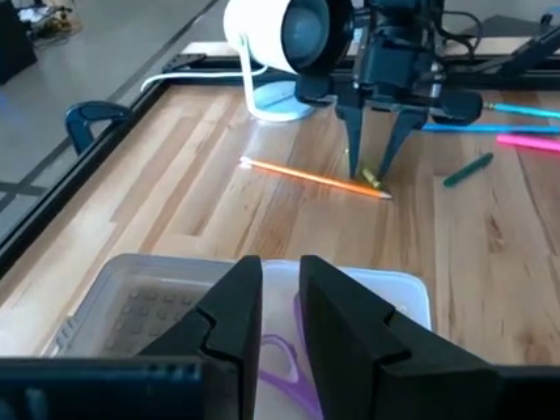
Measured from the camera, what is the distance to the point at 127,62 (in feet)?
10.563

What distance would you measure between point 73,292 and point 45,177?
1.955 metres

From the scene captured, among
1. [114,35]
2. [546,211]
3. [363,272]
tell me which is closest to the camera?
[363,272]

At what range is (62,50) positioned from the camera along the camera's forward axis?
11.798 ft

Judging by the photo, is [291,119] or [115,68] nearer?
[291,119]

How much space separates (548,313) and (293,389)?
20.6cm

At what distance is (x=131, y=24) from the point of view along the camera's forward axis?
398.0 centimetres

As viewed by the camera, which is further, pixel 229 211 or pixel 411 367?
pixel 229 211

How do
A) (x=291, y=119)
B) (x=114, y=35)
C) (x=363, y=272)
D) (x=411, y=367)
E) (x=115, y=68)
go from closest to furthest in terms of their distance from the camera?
(x=411, y=367), (x=363, y=272), (x=291, y=119), (x=115, y=68), (x=114, y=35)

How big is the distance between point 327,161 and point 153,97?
0.326 metres

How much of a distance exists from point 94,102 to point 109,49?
337.4 centimetres

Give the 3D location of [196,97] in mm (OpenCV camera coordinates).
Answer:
(-135, -181, 672)

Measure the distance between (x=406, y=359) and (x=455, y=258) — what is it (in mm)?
356

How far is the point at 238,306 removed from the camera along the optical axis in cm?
7.6

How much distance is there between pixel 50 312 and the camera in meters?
0.373

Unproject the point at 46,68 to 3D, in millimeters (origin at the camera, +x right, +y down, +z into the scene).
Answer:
(-1892, -1145, 3261)

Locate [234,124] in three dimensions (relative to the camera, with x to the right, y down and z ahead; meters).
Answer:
(-0.065, -0.121, 0.597)

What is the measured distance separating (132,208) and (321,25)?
0.318 m

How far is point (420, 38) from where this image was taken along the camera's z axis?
403mm

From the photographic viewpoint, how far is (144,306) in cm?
35.9

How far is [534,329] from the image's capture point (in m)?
0.332

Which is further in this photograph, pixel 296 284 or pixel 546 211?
pixel 546 211

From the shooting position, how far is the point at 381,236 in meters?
0.416
